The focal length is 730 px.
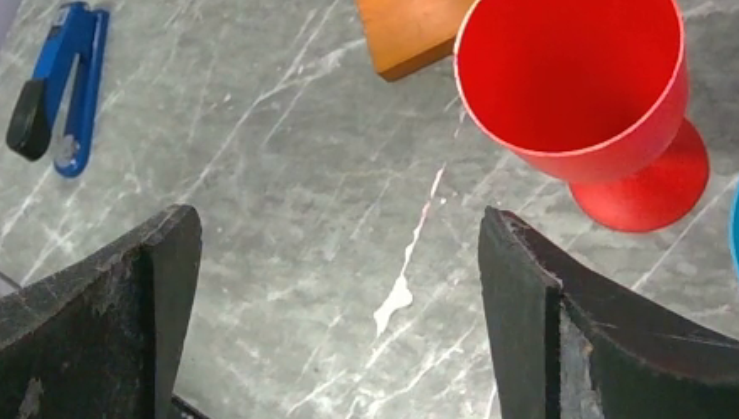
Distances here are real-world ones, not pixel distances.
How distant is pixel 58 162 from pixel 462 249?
0.372 metres

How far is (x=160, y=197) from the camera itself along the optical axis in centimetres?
56.8

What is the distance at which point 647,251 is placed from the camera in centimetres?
39.4

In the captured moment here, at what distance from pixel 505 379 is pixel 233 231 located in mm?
420

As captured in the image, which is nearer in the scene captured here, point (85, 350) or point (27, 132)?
point (85, 350)

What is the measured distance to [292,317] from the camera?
0.491 m

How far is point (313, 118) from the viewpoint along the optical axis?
0.513m

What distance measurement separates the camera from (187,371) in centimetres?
52.4

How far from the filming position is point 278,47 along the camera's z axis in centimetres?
54.0

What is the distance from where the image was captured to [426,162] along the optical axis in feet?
1.526

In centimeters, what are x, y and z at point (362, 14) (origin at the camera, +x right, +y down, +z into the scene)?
(-0.5, -13.3, 48.6)

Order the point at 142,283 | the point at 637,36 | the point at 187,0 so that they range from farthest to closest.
the point at 187,0 > the point at 637,36 > the point at 142,283

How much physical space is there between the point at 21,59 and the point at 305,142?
0.354m

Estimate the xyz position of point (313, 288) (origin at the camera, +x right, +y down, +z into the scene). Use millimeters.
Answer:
(-37, 51, 487)

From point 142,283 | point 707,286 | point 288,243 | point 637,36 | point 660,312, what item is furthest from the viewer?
point 288,243

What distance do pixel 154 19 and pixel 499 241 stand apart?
552 mm

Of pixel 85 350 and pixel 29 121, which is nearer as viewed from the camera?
pixel 85 350

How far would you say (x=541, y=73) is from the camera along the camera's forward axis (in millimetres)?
322

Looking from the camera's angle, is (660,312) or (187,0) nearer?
(660,312)

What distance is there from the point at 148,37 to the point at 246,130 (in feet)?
0.489

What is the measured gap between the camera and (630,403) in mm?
69

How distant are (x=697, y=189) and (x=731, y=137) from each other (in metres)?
0.033

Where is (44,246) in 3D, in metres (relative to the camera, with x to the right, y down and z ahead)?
(-0.275, 0.031, 0.621)
